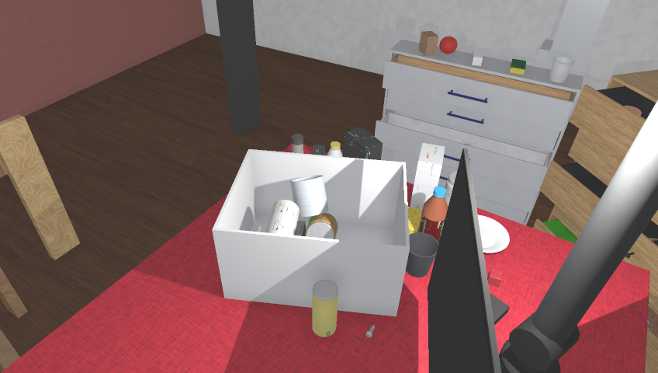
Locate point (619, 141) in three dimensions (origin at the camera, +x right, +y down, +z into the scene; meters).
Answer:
(0.991, -0.155, 1.536)

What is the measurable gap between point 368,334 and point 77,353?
0.609m

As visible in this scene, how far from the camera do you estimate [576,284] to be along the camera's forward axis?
72.5 centimetres

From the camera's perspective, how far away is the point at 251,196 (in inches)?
47.46

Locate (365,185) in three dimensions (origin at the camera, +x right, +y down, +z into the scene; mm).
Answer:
(94, -3, 1175)

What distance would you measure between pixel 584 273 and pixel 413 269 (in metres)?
0.446

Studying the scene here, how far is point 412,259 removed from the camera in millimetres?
1079

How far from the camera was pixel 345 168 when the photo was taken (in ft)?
3.767

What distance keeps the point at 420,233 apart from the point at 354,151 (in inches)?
12.93

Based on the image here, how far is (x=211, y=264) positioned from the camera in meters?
1.133

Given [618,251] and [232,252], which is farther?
[232,252]

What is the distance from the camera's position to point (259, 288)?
1.017 m

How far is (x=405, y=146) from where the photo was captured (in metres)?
2.183

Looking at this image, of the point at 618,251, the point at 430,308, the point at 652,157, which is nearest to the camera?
the point at 652,157

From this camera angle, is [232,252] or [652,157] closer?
[652,157]

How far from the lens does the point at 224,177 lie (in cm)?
251.0

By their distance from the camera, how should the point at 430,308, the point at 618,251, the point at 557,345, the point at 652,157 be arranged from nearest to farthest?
the point at 652,157 < the point at 618,251 < the point at 557,345 < the point at 430,308

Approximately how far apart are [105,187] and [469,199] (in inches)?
88.20

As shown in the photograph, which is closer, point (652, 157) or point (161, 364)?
point (652, 157)

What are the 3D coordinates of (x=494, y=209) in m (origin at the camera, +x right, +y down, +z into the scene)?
(0.842, 0.116, 2.290)

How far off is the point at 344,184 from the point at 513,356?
551 millimetres

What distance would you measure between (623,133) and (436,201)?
867 mm

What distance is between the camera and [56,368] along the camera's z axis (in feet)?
2.971
